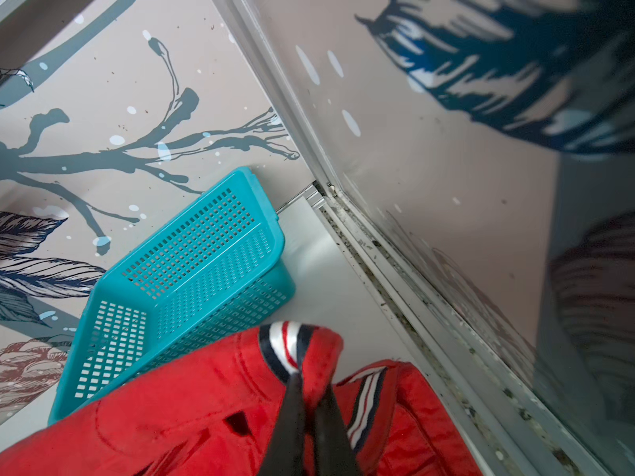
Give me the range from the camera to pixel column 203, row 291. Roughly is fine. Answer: 49 cm
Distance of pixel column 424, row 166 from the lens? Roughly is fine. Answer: 15 cm
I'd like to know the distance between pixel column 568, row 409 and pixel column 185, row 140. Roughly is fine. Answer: 54 cm
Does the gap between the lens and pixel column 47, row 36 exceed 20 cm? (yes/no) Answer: Yes
